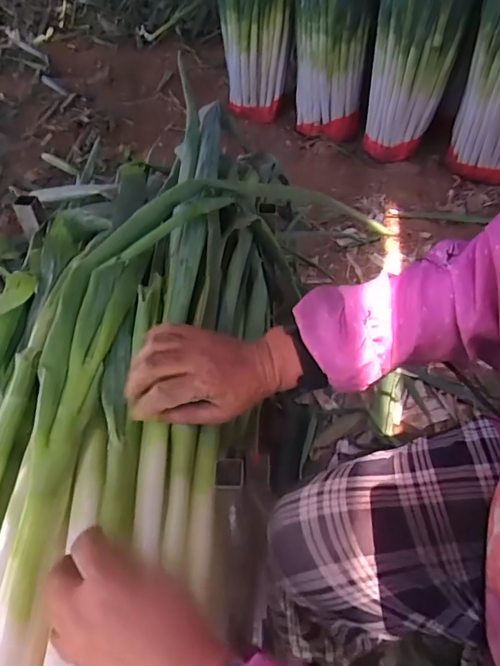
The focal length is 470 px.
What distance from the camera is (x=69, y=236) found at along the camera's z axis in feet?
2.01

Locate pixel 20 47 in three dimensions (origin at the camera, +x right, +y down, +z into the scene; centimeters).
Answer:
(-115.7, -144.2, 232.0)

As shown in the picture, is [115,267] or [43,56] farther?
[43,56]

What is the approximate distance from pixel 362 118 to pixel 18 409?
1.61 m

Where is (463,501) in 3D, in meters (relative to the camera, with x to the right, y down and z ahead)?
(0.168, 0.130, 0.379)

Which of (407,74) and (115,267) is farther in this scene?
(407,74)

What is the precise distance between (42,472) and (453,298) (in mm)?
375

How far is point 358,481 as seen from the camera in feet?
1.25

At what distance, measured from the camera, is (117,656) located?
348mm

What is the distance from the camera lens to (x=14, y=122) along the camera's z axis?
1.85m

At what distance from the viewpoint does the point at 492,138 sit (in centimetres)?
140.3

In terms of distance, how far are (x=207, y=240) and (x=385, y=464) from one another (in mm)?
289

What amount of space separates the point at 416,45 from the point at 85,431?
59.04 inches

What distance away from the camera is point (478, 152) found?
4.760 feet

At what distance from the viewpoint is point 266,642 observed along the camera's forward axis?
67.6 cm

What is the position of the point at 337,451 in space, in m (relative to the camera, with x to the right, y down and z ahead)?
(0.167, 0.218, 0.914)

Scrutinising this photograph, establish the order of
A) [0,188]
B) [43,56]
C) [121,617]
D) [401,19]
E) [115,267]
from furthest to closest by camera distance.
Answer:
[43,56], [0,188], [401,19], [115,267], [121,617]

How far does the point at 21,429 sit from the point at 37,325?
10.6cm

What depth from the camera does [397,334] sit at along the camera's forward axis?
0.42 meters

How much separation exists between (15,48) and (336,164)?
1.88 metres

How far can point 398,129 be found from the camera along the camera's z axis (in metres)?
1.59

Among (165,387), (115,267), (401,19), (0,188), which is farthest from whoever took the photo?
(0,188)

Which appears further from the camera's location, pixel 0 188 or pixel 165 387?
pixel 0 188
